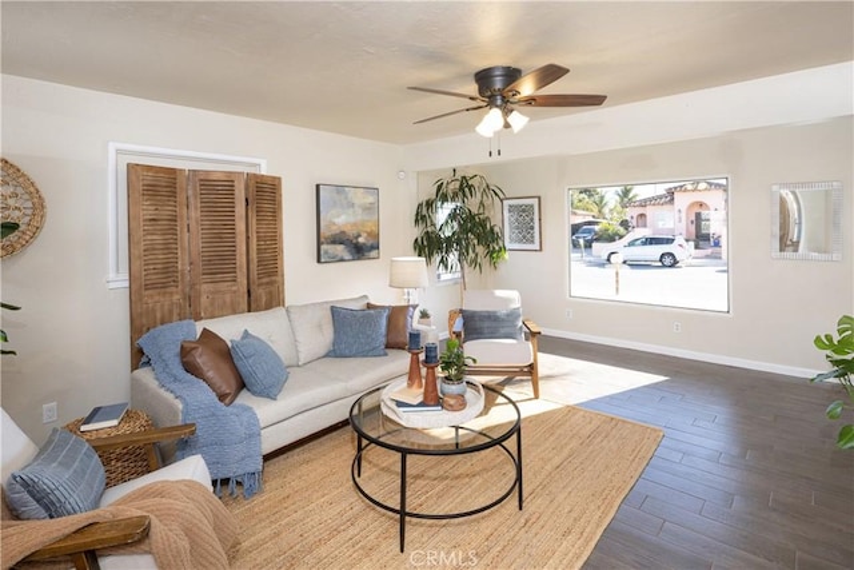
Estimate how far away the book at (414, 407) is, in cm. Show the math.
Edge pixels: (394, 406), (442, 408)
Actual size ≈ 27.3 cm
Size in pixels = √((442 − 394)² + (408 − 406)²) = 48 px
Focal length ≈ 460 px
Distance from the camera = focal length × actual size ÷ size in pixels = 460 × 27.3 ÷ 48 = 261.6 cm
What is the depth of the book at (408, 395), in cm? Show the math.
Edge pixels: (390, 393), (423, 398)
Actual size ≈ 20.4 cm
Size in pixels = √((423 − 390)² + (398 − 393)²) = 33 px
Distance from the camera = focal length × actual size ÷ size in pixels = 460 × 20.4 ÷ 33 = 284.4 cm
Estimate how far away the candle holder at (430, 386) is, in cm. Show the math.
Edge pixels: (431, 363), (431, 406)
Actual size ≈ 25.0 cm
Size in pixels = 406 − 363 = 43 px
Distance from the camera = focal length × actual size ÷ size in pixels = 460 × 25.0 ÷ 43 = 267.4 cm
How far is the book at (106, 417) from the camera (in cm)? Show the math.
Edge pixels: (80, 431), (127, 404)
Actual size ≈ 30.8 cm
Size in pixels = √((127 − 80)² + (431 − 404)²) = 54 px
Distance from the camera = focal length × actual size ÷ size in pixels = 460 × 30.8 ÷ 54 = 262.4 cm
